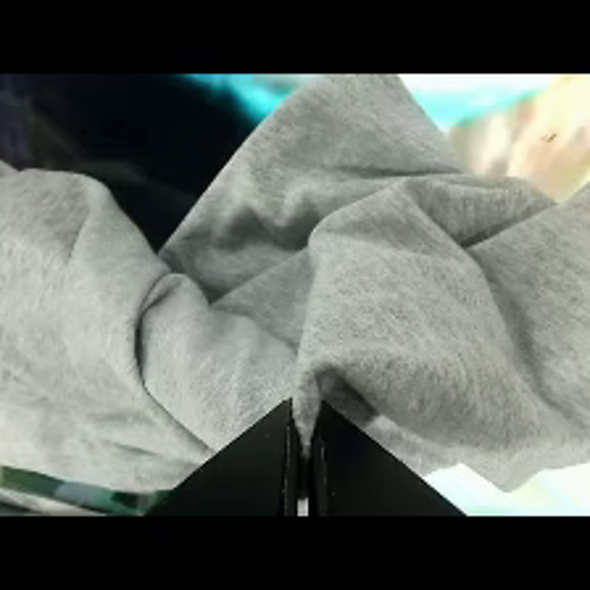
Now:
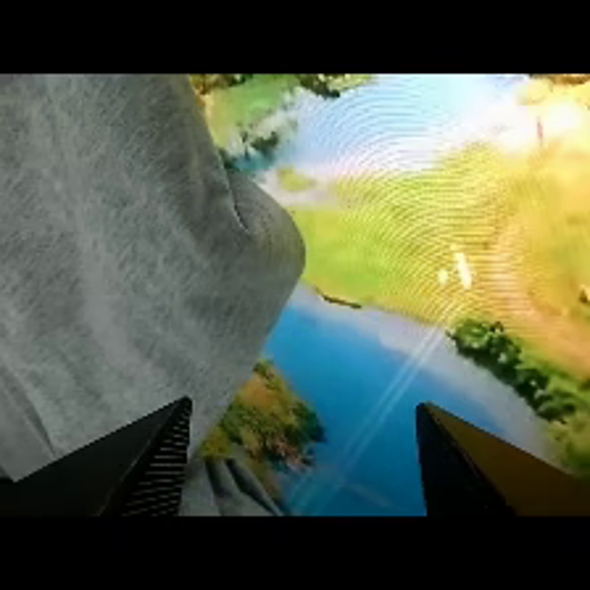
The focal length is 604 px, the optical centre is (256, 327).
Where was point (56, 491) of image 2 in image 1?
on the gripper
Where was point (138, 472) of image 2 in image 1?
on the gripper
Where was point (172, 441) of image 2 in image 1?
on the gripper
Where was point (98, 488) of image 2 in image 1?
on the gripper
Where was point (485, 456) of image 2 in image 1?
on the gripper
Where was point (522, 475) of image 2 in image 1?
on the gripper
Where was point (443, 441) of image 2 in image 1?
on the gripper
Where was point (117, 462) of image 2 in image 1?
on the gripper
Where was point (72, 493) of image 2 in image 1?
on the gripper
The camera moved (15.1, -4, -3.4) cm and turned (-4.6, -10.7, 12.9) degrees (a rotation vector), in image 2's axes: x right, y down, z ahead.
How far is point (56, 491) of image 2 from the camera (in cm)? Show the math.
In image 1: it moves with the camera, so can't triangulate
Estimated depth: about 10.8 cm
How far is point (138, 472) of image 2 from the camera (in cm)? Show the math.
In image 1: it moves with the camera, so can't triangulate
Estimated depth: about 12.7 cm
